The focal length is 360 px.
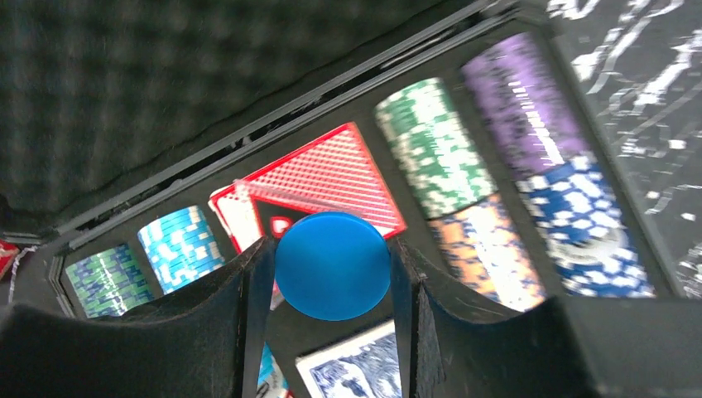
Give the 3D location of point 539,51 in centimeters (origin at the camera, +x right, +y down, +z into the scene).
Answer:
(9.7, -7.8, 18.4)

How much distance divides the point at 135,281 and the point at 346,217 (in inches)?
5.75

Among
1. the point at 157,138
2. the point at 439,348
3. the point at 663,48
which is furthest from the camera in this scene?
the point at 663,48

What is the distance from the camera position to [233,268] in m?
0.105

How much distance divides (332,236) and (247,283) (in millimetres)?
54

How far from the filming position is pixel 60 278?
0.724ft

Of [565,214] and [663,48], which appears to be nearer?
[565,214]

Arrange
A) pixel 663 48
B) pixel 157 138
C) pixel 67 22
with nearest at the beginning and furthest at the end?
pixel 67 22, pixel 157 138, pixel 663 48

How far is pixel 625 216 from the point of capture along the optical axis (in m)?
0.184

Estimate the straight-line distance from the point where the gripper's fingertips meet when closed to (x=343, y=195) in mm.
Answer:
49

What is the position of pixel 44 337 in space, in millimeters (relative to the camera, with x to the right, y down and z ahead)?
(-33, 14, 38)

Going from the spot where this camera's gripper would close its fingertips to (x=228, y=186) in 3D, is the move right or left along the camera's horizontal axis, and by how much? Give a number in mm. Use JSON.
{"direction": "left", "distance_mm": 64}

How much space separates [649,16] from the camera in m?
0.232

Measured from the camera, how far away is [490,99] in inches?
7.24

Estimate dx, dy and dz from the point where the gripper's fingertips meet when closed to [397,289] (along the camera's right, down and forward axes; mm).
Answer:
(22, 9, -39)

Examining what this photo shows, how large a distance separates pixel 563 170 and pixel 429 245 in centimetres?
7.7

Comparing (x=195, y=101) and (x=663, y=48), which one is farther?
(x=663, y=48)

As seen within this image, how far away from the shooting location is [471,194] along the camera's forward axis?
18.0 centimetres

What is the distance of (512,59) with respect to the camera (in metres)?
0.176

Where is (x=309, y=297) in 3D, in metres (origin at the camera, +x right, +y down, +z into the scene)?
(-0.018, 0.039, 0.150)

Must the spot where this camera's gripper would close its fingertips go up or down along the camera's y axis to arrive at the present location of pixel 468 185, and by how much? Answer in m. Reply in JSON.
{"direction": "up", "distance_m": 0.026}

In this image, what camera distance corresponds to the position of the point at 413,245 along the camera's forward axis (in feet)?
0.654

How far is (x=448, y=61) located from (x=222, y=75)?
124mm

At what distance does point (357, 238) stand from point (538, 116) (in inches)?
4.34

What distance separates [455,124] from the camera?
18.4cm

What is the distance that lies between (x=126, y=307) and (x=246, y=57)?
0.513ft
